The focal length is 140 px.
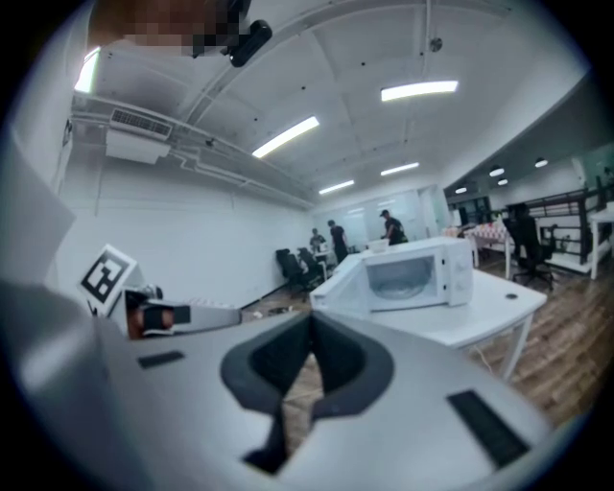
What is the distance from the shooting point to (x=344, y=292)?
1.258 feet

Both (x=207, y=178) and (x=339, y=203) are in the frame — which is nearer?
(x=207, y=178)

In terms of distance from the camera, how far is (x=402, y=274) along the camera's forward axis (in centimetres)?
72.4

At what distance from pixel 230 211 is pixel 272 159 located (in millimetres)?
2069

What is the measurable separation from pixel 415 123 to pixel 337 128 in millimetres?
2206

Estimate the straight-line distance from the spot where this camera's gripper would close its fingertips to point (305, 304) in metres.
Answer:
2.848

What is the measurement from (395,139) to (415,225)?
3.061 m

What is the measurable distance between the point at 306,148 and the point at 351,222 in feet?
10.862

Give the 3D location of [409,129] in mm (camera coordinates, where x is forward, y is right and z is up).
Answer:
(3059, 2797, 3194)

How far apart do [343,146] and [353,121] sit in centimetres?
103.0

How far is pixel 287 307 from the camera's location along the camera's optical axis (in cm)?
251.4

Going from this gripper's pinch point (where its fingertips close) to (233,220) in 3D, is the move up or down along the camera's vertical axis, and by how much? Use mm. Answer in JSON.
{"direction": "up", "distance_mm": 544}

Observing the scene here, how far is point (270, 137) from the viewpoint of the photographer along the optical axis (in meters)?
2.951

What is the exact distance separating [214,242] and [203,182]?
1.335 metres

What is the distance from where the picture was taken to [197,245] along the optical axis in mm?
2322

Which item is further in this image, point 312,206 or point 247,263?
point 312,206

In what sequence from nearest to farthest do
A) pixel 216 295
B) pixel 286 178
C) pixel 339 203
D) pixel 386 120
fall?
1. pixel 216 295
2. pixel 386 120
3. pixel 286 178
4. pixel 339 203

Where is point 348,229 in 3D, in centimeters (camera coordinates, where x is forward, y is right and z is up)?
(581.6, 152.1, 46.5)

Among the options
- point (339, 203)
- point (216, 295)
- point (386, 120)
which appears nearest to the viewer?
point (216, 295)

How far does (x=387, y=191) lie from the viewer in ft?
16.363

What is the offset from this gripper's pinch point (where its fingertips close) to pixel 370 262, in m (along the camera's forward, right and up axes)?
(0.476, 0.257, -0.037)

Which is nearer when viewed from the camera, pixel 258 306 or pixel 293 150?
pixel 258 306

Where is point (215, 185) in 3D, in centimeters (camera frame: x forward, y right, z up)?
(281.7, -219.5, 126.4)

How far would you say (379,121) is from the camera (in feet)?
9.310

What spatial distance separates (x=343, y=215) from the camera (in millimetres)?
5858

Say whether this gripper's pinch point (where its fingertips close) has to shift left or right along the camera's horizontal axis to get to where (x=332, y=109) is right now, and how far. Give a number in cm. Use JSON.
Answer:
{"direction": "right", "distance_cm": 44.4}

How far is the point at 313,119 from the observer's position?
1705 mm
